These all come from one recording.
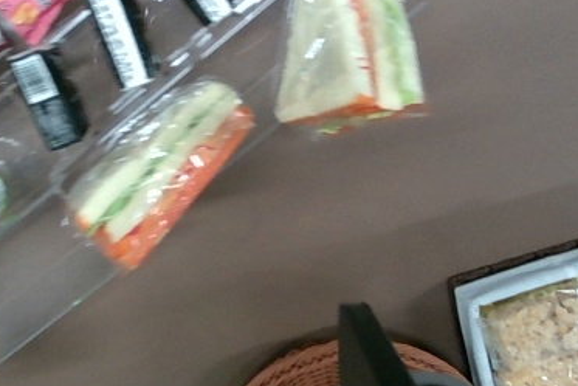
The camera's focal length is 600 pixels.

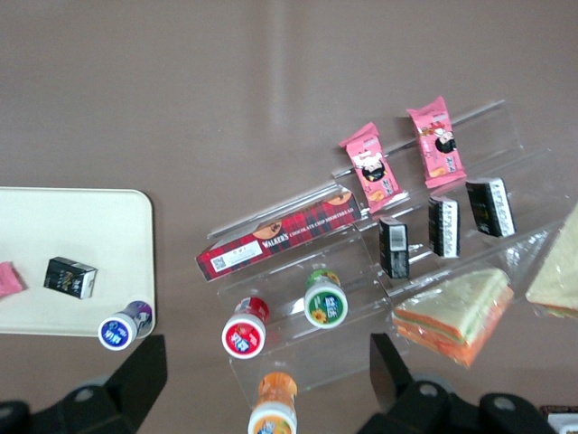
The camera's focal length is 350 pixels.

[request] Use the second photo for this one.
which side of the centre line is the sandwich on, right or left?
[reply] Right.
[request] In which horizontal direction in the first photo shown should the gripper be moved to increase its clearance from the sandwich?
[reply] Right.
